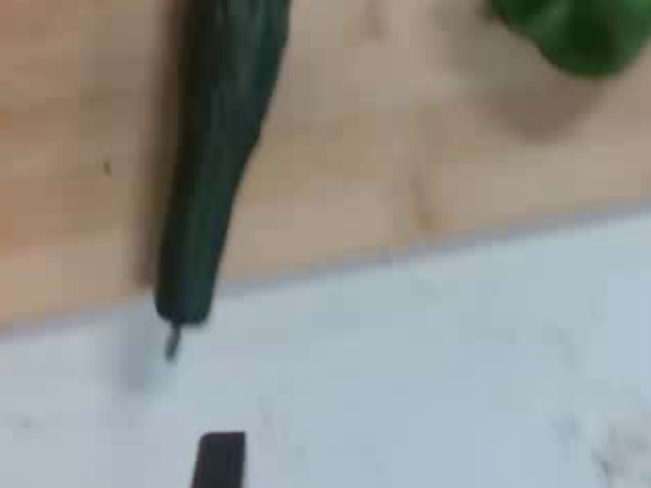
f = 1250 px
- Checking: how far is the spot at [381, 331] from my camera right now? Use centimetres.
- 42.2 cm
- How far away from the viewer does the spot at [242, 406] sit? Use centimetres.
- 41.6 cm
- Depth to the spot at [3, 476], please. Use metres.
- 0.409 m
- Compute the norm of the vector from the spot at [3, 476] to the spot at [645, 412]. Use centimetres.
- 21.4 cm
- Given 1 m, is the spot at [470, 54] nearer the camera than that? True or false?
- true
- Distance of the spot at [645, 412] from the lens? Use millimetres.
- 422 mm
